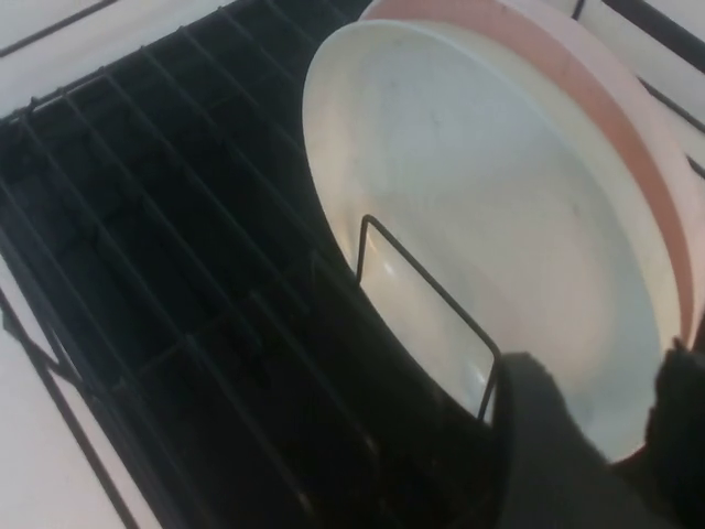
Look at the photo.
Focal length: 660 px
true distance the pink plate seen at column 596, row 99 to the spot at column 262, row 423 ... 21 centimeters
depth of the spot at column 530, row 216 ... 23 centimeters
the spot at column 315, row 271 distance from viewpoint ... 35 centimeters
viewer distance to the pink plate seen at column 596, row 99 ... 18 centimeters
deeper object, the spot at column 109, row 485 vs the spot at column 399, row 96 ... the spot at column 109, row 485
